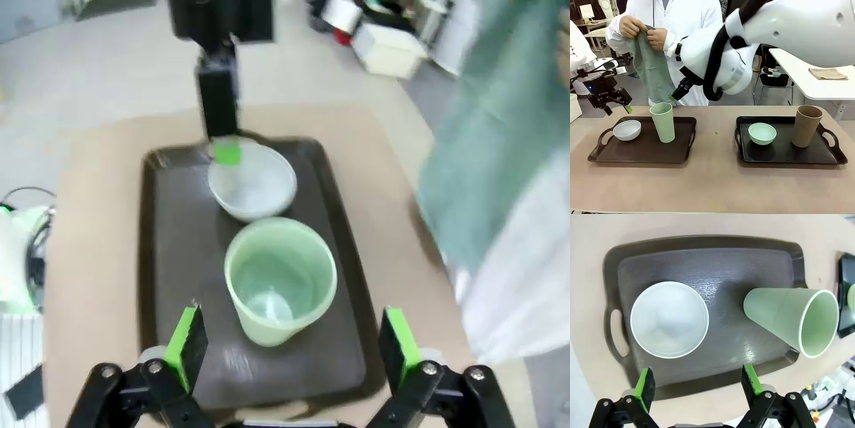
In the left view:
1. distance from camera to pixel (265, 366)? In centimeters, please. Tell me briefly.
From the lens, pixel (265, 366) is about 35 centimeters away.
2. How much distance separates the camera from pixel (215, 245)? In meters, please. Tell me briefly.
Pixel (215, 245) has a depth from the camera of 0.43 meters.
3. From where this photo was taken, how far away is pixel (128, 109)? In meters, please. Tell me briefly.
The range from the camera to pixel (128, 109) is 1.71 meters.
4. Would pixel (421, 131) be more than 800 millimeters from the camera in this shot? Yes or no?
yes
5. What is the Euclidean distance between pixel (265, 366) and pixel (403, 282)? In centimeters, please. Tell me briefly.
The Euclidean distance from pixel (265, 366) to pixel (403, 282) measures 23 centimeters.
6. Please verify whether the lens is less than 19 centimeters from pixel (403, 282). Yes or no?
no
